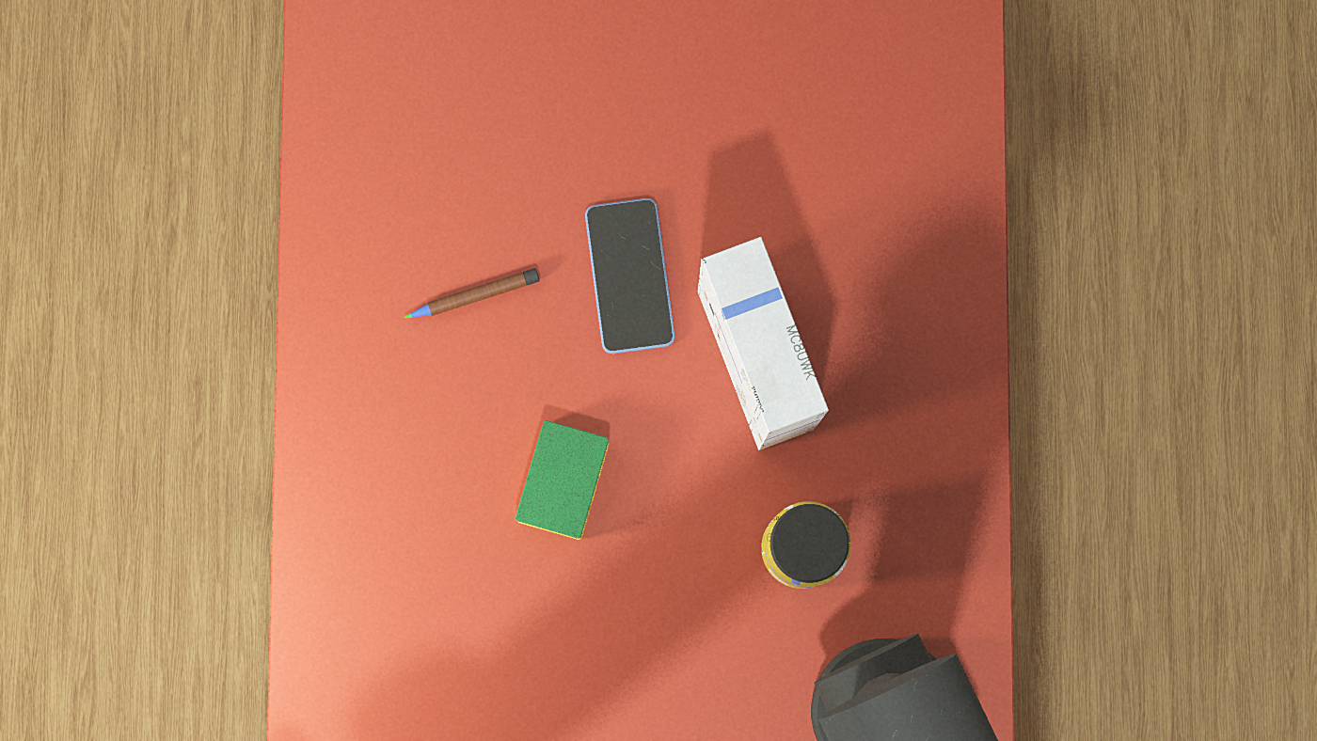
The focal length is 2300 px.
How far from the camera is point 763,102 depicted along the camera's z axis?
7.391 feet

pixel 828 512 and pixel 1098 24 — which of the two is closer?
pixel 828 512

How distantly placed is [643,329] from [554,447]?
5.74 inches

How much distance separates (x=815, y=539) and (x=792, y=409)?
134 millimetres

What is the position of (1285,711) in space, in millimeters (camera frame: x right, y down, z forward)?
(800, 435, 2931)

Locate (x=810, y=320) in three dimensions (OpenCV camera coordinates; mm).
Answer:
(147, -49, 2228)

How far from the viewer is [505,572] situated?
2.200m

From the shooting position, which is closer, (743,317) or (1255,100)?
(743,317)

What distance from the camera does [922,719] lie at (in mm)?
1535

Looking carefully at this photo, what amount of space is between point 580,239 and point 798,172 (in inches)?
8.75

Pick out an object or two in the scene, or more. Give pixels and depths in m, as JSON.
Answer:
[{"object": "box", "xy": [760, 343], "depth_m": 2.028}, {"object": "jar", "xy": [806, 545], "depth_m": 2.080}]

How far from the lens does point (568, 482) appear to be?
217.7 cm

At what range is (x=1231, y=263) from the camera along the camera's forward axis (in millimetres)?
2997

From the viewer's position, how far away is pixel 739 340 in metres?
2.029

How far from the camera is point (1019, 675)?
2936mm

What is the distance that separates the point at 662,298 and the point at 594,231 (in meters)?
0.093

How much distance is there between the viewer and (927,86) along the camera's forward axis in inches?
88.78

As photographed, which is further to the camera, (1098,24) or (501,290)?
(1098,24)
